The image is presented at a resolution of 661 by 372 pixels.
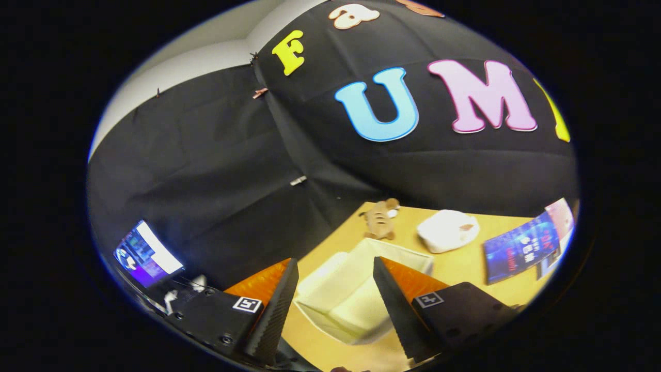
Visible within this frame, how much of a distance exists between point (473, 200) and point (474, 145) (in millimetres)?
253

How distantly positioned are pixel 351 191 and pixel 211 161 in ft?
2.77

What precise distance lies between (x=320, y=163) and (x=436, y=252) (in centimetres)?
80.7

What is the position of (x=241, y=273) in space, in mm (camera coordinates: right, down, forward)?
(-570, 560, 807)

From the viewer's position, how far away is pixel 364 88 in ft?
1.77

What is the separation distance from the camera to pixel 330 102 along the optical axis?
0.68m

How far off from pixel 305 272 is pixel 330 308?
229mm

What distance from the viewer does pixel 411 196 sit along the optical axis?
720 mm

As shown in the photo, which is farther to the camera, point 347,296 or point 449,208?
point 449,208

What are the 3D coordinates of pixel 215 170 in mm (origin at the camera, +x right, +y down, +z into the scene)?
(-669, -145, 772)

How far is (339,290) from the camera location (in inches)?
15.11

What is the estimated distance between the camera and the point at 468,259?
34.6 centimetres

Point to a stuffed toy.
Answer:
[379,219]

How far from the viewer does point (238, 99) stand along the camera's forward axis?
82.8cm

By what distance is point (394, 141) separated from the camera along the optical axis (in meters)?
0.62

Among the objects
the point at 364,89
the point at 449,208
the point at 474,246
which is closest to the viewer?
the point at 474,246

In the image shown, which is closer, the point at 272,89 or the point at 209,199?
the point at 209,199

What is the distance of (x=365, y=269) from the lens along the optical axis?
42.1 cm
